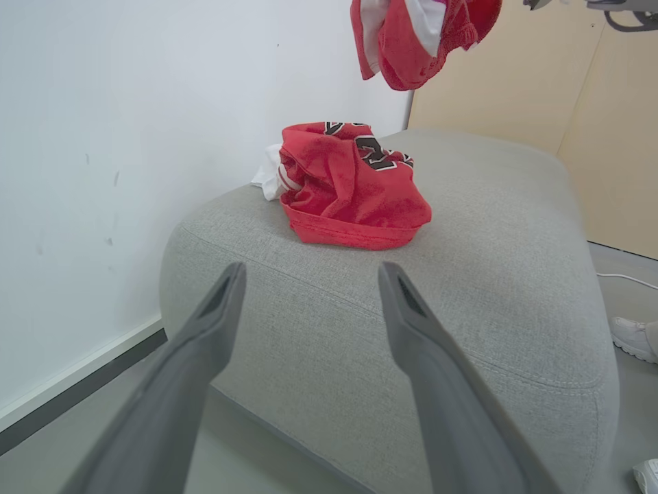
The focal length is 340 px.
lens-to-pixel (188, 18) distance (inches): 19.6
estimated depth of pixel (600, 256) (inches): 52.5
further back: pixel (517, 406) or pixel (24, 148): pixel (24, 148)
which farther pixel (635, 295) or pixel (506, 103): pixel (506, 103)
